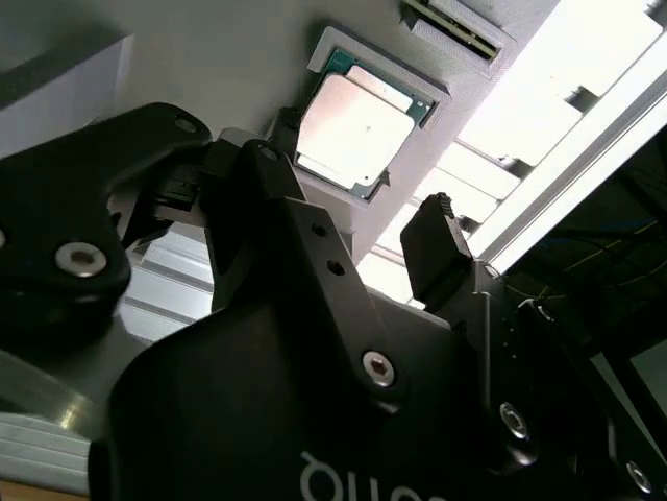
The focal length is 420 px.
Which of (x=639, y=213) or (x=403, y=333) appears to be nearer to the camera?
(x=403, y=333)

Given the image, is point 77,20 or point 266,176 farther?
point 77,20

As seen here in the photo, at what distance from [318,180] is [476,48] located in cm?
8.4

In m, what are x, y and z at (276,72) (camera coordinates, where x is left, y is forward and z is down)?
(0.023, 0.173, -0.074)

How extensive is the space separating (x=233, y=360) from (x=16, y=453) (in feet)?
1.726

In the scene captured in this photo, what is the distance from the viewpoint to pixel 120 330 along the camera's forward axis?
6.9 cm

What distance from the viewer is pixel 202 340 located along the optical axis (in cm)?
6.6

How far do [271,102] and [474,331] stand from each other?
13.3cm

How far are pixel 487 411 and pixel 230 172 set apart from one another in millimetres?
83

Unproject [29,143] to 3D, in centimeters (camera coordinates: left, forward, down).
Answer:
(9.1, 12.4, -3.2)

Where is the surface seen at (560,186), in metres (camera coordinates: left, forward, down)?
(-0.119, 0.213, -0.032)

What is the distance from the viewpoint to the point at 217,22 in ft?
0.529

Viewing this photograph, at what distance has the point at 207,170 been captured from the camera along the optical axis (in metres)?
0.105

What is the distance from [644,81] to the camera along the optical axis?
0.177 metres

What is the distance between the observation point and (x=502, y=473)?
72 mm

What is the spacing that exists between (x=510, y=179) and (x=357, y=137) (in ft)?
0.291

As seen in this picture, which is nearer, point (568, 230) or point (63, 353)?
point (63, 353)

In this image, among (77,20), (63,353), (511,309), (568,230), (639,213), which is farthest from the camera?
(639,213)

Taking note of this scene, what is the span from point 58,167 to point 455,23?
130 mm

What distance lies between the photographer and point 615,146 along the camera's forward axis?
195 millimetres

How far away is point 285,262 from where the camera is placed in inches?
3.38

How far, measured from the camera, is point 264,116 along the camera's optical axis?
185mm

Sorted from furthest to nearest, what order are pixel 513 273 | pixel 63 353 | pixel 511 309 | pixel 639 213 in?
pixel 513 273, pixel 639 213, pixel 511 309, pixel 63 353
